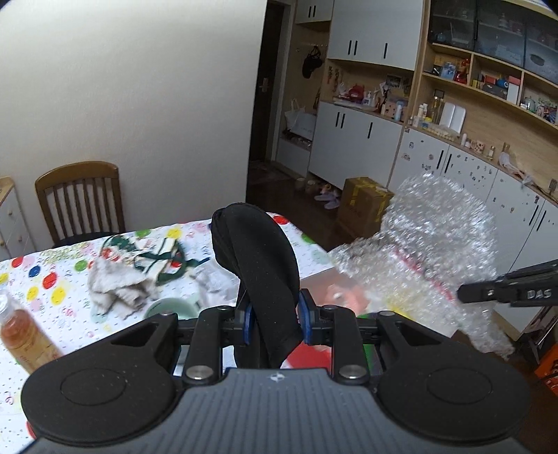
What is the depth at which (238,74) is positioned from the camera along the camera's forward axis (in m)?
1.14

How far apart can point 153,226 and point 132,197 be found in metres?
0.22

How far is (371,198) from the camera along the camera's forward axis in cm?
189.2

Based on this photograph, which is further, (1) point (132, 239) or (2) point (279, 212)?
(2) point (279, 212)

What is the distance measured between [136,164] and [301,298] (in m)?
1.25

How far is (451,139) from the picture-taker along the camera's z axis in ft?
5.19

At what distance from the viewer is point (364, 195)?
6.345 feet

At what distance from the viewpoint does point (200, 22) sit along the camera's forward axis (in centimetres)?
88.1

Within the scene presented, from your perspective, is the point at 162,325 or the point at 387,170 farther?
the point at 387,170

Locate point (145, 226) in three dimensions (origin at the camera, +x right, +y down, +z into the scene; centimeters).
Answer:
(-71.0, -3.4, 129.5)

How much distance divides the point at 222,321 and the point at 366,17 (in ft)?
8.60

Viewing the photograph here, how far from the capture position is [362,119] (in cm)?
208.9

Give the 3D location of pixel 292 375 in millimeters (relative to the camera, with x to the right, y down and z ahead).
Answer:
(4, 36, 58)

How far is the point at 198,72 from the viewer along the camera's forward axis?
103.0 centimetres

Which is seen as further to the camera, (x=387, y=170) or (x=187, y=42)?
(x=387, y=170)

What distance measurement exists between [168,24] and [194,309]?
1185mm

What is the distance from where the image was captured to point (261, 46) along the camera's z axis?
253.7cm
